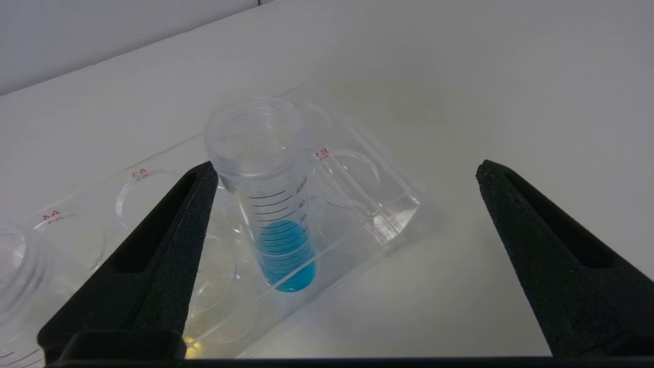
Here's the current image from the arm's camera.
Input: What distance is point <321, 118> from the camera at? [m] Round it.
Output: 0.27 m, roughly.
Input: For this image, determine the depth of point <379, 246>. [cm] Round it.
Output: It's 22 cm away.
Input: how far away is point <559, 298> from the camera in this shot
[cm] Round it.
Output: About 8 cm from the camera.
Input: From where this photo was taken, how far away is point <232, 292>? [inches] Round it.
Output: Approximately 8 in.
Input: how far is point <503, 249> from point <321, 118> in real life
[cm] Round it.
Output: Roughly 16 cm in a straight line.
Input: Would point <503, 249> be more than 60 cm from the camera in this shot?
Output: no
